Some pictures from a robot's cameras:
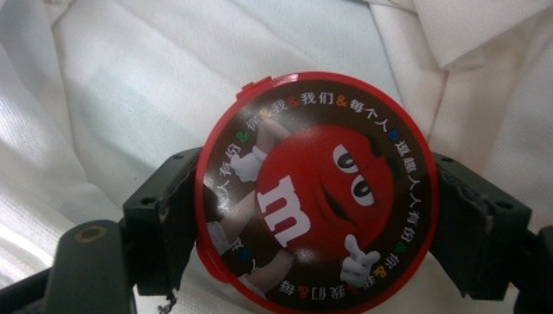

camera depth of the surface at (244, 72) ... 16 cm
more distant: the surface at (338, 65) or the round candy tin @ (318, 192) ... the surface at (338, 65)
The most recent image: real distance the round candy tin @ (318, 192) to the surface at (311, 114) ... 2 cm
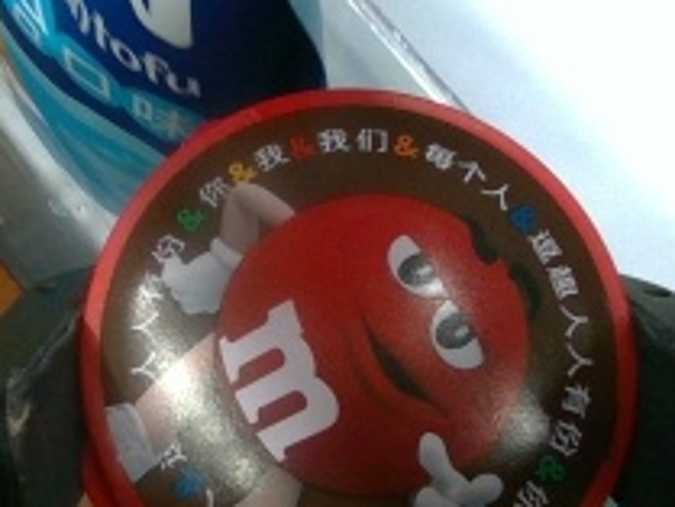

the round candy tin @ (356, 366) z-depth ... 8 cm
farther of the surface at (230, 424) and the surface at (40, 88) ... the surface at (40, 88)
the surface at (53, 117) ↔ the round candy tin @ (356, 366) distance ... 11 cm
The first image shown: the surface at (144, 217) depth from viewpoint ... 7 cm
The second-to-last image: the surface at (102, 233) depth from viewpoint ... 6 cm
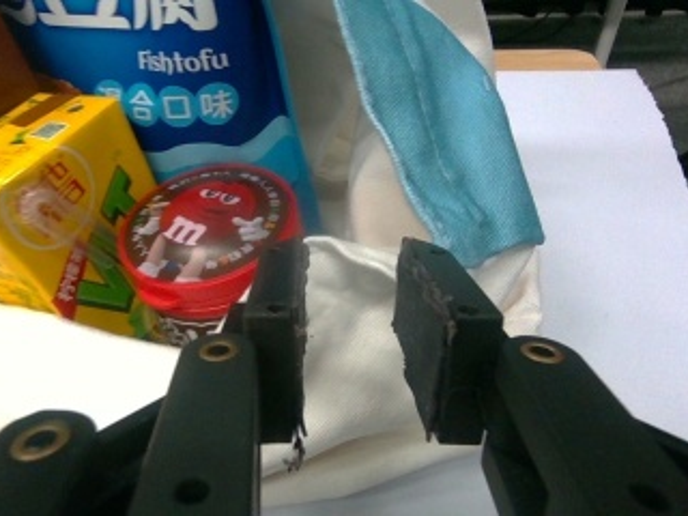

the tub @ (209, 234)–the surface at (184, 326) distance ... 3 cm
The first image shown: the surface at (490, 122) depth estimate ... 14 cm
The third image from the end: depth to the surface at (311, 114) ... 8 cm
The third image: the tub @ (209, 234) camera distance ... 15 cm
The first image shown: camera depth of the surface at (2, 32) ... 12 cm
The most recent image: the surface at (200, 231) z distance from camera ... 15 cm
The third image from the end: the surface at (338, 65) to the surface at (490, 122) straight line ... 8 cm
